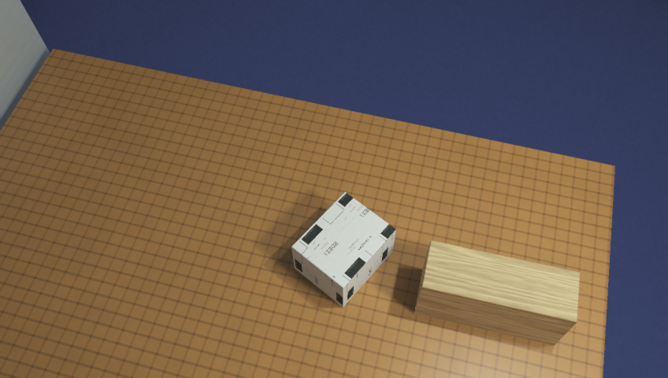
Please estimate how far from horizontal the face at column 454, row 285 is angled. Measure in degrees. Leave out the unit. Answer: 0
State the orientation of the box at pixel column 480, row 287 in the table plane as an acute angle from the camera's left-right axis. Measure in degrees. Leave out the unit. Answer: 14
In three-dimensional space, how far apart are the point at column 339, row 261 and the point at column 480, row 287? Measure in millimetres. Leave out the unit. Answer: 150
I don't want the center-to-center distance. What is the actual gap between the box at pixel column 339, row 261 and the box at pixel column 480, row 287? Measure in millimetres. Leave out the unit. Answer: 41
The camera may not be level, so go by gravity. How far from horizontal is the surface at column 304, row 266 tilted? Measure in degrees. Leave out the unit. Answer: 90
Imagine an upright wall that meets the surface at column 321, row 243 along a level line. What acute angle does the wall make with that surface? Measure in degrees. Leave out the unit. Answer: 90
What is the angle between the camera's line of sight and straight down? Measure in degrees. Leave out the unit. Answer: 30
